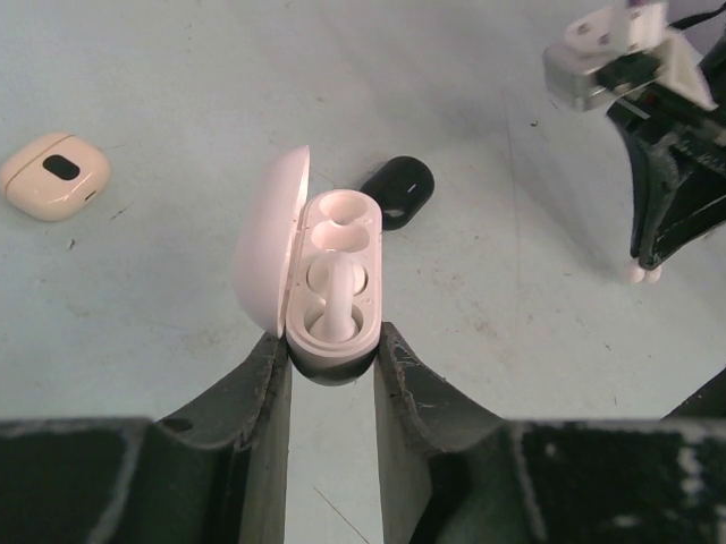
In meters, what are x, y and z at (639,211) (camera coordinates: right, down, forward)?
(0.183, -0.040, 0.328)

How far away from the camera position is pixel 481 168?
1.312 ft

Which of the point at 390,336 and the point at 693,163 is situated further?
the point at 693,163

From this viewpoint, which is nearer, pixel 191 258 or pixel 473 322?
pixel 191 258

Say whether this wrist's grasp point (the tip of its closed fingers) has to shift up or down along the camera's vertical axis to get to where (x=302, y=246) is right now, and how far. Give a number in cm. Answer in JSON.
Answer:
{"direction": "up", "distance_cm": 2.5}

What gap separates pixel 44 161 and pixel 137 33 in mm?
155

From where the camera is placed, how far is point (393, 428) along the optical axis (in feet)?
0.285

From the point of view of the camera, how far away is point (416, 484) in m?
0.060

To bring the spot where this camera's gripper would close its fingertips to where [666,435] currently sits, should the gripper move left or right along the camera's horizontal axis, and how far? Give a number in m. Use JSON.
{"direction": "right", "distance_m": 0.029}

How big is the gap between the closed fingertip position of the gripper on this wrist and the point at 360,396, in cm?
13.5

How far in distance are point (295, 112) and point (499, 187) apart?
17.1cm

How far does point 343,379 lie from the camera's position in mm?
126

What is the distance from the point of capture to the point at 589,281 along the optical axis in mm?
375

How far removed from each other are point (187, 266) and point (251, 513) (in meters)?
0.229

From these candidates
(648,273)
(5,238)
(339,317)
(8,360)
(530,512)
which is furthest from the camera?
(648,273)

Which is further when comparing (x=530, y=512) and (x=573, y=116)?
(x=573, y=116)

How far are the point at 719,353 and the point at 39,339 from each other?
459 millimetres

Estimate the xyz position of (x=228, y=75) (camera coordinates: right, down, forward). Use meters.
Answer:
(-0.102, -0.149, 0.365)

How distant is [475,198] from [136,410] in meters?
0.276

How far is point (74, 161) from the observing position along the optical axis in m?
0.264

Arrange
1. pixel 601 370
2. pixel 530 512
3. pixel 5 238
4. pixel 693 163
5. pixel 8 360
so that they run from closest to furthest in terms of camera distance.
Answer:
pixel 530 512
pixel 8 360
pixel 5 238
pixel 693 163
pixel 601 370

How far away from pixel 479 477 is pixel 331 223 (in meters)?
0.106

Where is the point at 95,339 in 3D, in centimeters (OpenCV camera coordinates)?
(-13.7, 3.5, 24.4)

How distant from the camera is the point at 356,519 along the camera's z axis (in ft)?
0.793

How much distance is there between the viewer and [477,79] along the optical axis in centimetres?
46.0

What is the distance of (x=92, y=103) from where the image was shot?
31.5 centimetres

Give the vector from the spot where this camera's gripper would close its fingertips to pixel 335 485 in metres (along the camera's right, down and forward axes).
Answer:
(-0.007, 0.091, 0.097)
